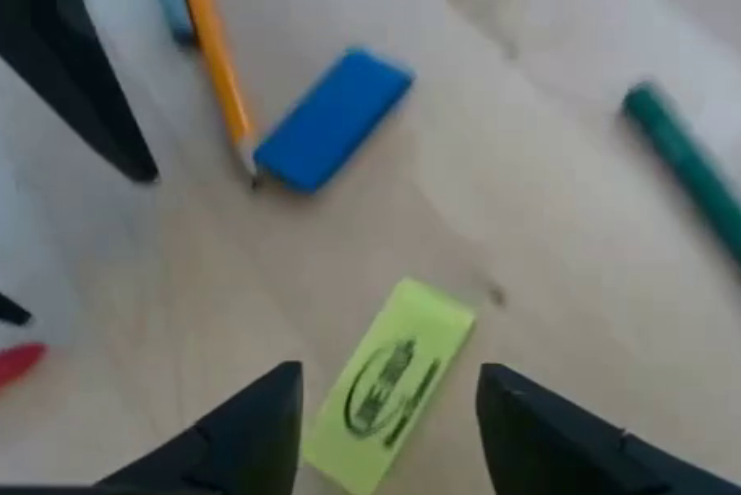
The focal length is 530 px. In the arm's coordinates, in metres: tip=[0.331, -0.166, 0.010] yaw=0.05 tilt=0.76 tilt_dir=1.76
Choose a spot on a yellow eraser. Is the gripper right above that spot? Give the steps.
Yellow eraser: at (389, 388)
Spot straight below the gripper: (399, 405)
Offset right in the image ≈ -0.002 m
Offset up in the image ≈ 0.004 m
Image right, in the arm's axes = (cos(yaw), sin(yaw)) = (cos(0.05), sin(0.05)) = (0.999, 0.050)
Image up, in the arm's axes = (-sin(yaw), cos(yaw)) = (-0.050, 0.999)
Move = offset right × image right + offset up × image up = -0.002 × (0.999, 0.050) + 0.004 × (-0.050, 0.999) = (-0.002, 0.004) m
New position = tip + move = (0.331, -0.166) + (-0.002, 0.004) = (0.329, -0.162) m
Distance to move = √((-0.002)² + 0.004²) = 0.004 m
Lined up (within 0.02 m)? 0.004 < 0.02, so yes
